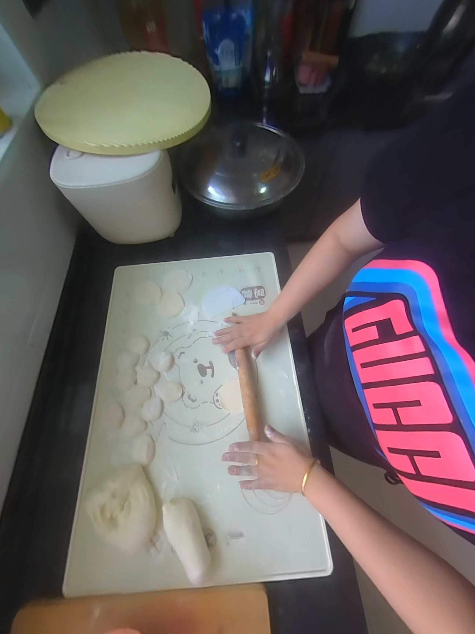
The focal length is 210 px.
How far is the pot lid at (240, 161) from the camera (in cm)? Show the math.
Edge pixels: (177, 167), (305, 167)
Actual size ≈ 33.4 cm
Apparent size = 305 - 177 = 128 px
Depth = focal length · actual size / apparent size = 210 · 33.4 / 128 = 54.8 cm
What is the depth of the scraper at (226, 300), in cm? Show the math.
Edge pixels: (204, 316), (240, 292)
Actual size ≈ 11.0 cm
Apparent size = √((240 - 204)² + (316 - 292)²) = 43 px
Depth = focal length · actual size / apparent size = 210 · 11.0 / 43 = 53.7 cm
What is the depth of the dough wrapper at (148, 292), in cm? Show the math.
Edge pixels: (134, 293), (162, 293)
Actual size ≈ 7.3 cm
Apparent size = 162 - 134 = 28 px
Depth = focal length · actual size / apparent size = 210 · 7.3 / 28 = 54.8 cm
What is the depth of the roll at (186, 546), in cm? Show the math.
Edge pixels: (174, 498), (199, 584)
Actual size ≈ 14.9 cm
Apparent size = √((199 - 174)² + (584 - 498)²) = 90 px
Depth = focal length · actual size / apparent size = 210 · 14.9 / 90 = 34.8 cm
